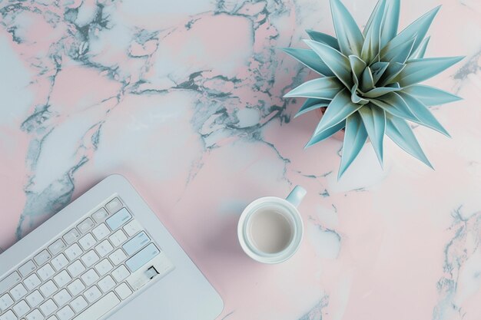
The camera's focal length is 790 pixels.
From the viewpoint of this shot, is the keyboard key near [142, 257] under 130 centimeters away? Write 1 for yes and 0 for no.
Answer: 1
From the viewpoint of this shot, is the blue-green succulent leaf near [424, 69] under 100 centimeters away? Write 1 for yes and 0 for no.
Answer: 1
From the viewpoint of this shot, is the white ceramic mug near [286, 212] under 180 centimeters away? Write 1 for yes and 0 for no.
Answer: 1
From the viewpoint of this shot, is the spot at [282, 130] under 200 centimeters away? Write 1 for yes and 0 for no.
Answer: 1
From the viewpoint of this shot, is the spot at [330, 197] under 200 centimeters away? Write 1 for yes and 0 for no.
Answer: 1
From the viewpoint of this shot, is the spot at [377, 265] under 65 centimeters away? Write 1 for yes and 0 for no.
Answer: 0
